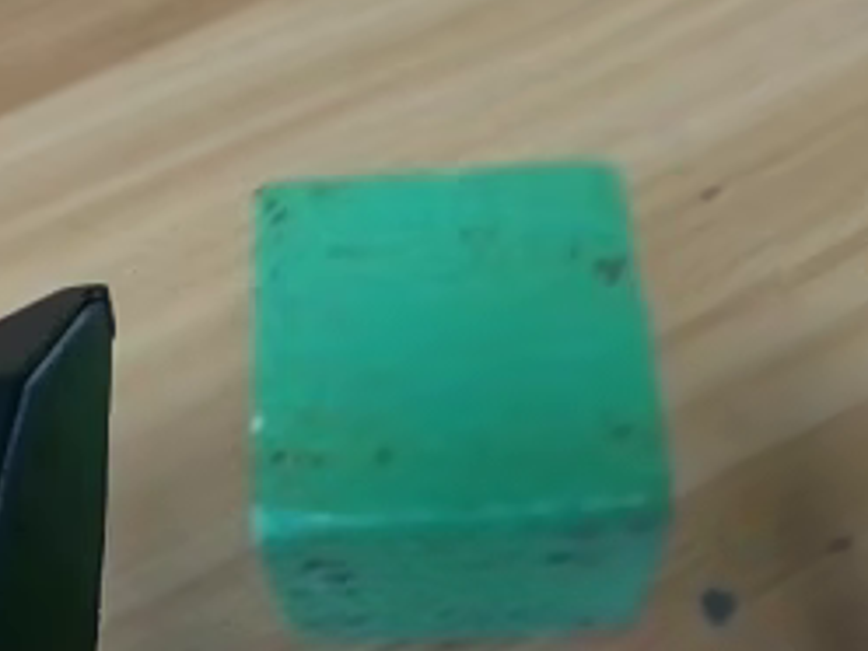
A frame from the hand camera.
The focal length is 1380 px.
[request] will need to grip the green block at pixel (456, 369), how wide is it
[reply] It's about 1.6 in across.
